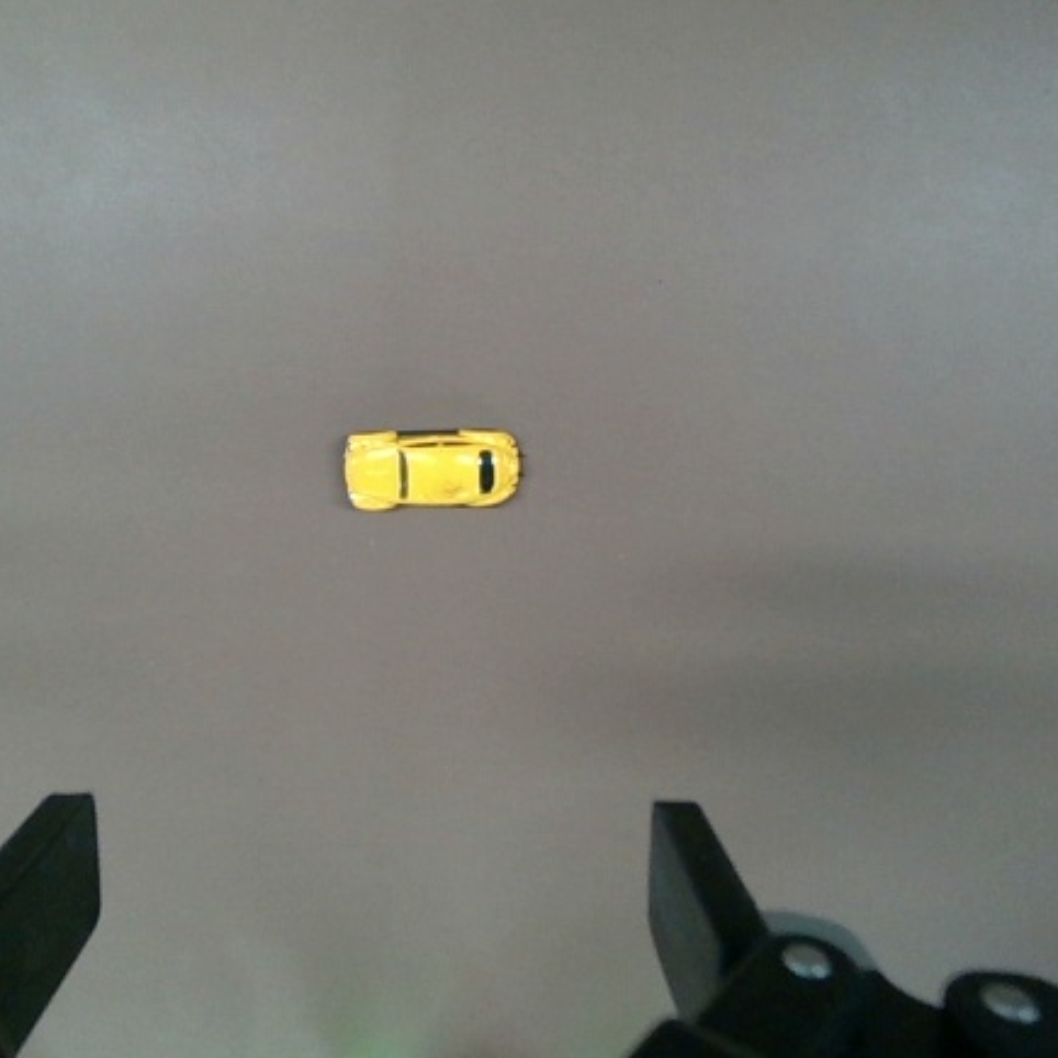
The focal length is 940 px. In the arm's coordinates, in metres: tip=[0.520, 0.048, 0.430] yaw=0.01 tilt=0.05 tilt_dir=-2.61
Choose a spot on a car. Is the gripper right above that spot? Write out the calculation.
Car: pixel (429, 470)
Spot straight below the gripper: (450, 482)
Offset right in the image: about -0.013 m
Offset up in the image: about 0.007 m
Image right, in the arm's axes = (cos(yaw), sin(yaw)) = (cos(0.01), sin(0.01)) = (1.000, 0.010)
Image up, in the arm's axes = (-sin(yaw), cos(yaw)) = (-0.010, 1.000)
Move = offset right * image right + offset up * image up = -0.013 * (1.000, 0.010) + 0.007 * (-0.010, 1.000) = (-0.013, 0.007) m
Goal = tip + move = (0.520, 0.048) + (-0.013, 0.007) = (0.507, 0.055) m
Distance to move = sqrt((-0.013)^2 + 0.007^2) = 0.015 m
Lined up (within 0.02 m)? 0.015 < 0.02, so yes
